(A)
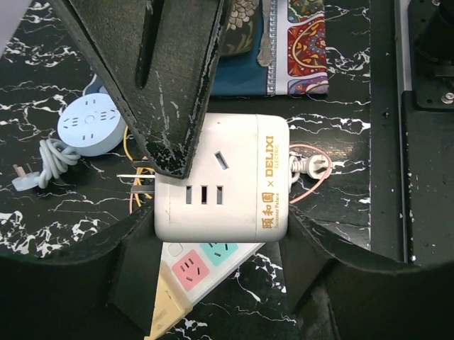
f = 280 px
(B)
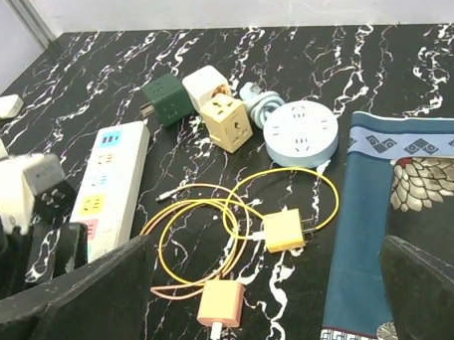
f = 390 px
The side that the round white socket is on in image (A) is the left.
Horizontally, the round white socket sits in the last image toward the right.
